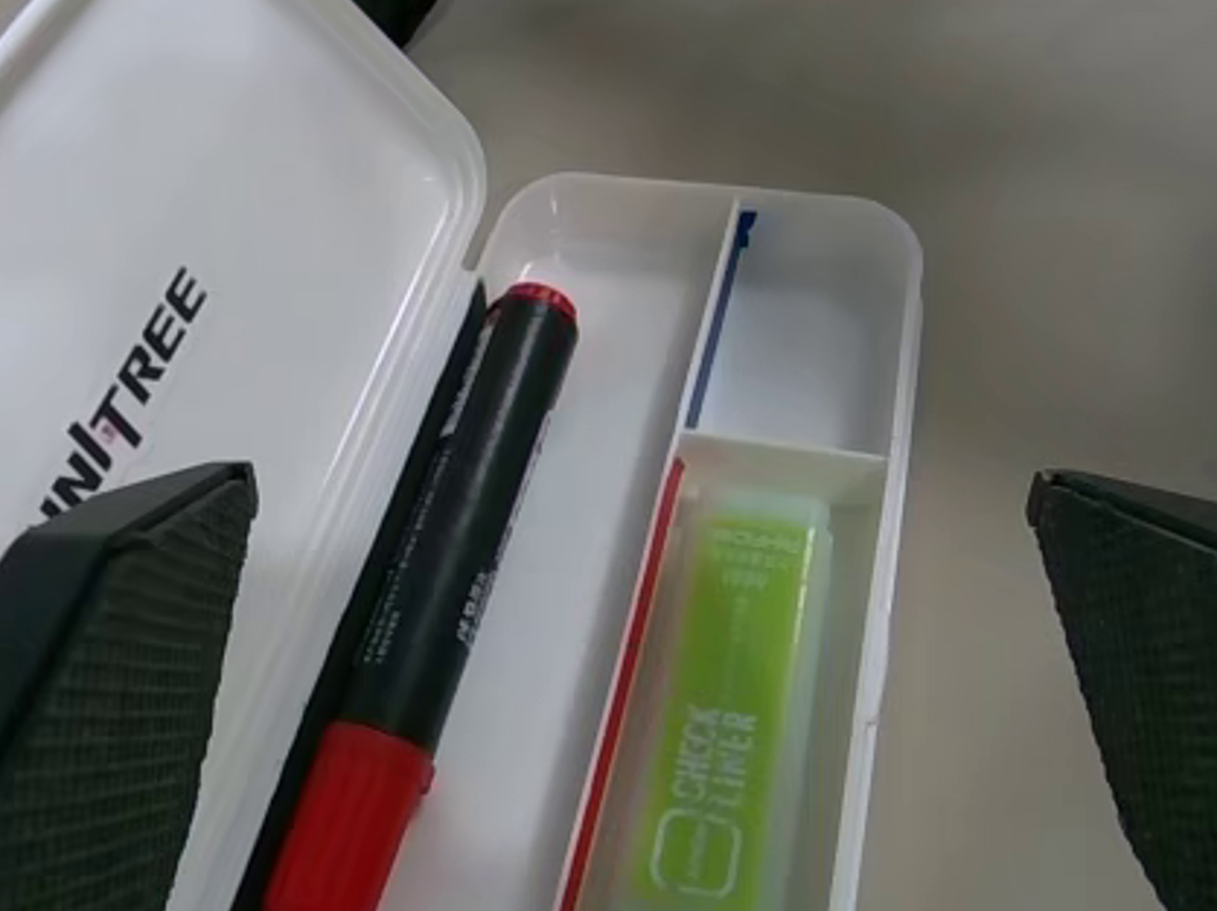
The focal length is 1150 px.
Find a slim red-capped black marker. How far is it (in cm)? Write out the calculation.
Position in the image: (371, 775)
Endpoints: (377, 606), (469, 642)
Size in pixels = √((469 − 377)² + (642 − 606)²) = 99 px
Actual size ≈ 1.4 cm
Distance from the camera = focal length × actual size ÷ size in pixels = 1150 × 1.4 ÷ 99 = 16.3 cm
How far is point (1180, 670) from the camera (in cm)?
7.8
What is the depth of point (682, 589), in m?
0.175
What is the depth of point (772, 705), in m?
0.162
